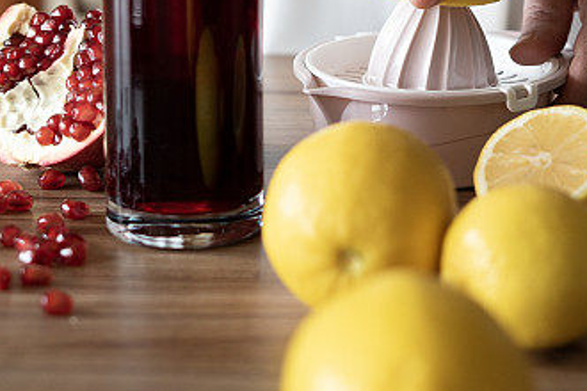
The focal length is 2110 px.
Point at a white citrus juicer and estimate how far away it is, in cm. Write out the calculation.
Position in the image: (429, 64)
Opposite edges: (294, 68), (564, 64)
Apparent span = √((564 - 294)² + (68 - 64)²) = 270 px
True span ≈ 13.3 cm
Depth = focal length × true span / apparent span = 2110 × 13.3 / 270 = 103.9 cm
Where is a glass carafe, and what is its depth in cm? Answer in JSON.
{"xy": [182, 31], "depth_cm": 91.4}
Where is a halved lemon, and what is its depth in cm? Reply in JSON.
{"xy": [554, 155], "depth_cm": 94.8}
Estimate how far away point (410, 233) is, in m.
0.833
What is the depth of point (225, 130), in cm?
92.3
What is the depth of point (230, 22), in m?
0.922
